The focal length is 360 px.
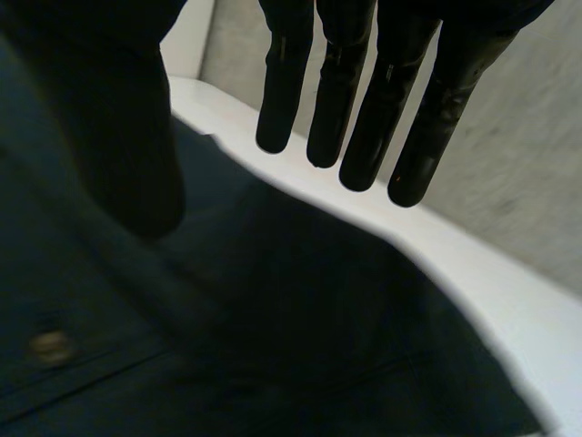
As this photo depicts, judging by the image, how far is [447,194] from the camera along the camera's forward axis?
63.6 cm

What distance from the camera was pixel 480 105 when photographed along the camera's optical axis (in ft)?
1.90

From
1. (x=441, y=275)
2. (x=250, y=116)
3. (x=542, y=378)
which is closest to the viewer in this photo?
(x=542, y=378)

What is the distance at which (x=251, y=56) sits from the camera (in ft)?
2.77

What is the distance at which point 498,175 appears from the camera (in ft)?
1.91

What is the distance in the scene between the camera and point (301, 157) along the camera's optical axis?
0.69 meters

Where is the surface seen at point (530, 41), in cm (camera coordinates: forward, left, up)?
(52.5, -35.9, 25.7)

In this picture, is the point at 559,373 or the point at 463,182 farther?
the point at 463,182

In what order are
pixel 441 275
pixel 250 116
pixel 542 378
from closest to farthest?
pixel 542 378 → pixel 441 275 → pixel 250 116

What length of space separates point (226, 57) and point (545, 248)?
789 mm

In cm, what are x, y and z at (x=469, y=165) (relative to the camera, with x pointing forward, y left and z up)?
(60.6, -30.9, 8.5)

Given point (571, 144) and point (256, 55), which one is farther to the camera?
point (256, 55)

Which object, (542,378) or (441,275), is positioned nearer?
(542,378)

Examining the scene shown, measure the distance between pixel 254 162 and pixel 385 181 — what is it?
0.27m

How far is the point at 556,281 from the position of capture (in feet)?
1.84

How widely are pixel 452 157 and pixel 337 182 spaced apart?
20.2cm

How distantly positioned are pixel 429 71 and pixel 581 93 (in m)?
0.22

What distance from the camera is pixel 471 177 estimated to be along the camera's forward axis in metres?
0.61

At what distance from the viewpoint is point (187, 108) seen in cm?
72.0

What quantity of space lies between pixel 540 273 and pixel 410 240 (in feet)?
0.78

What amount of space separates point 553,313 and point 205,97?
30.04 inches

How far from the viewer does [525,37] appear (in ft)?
1.73

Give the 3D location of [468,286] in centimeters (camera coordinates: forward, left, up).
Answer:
(45.5, -23.1, -9.0)
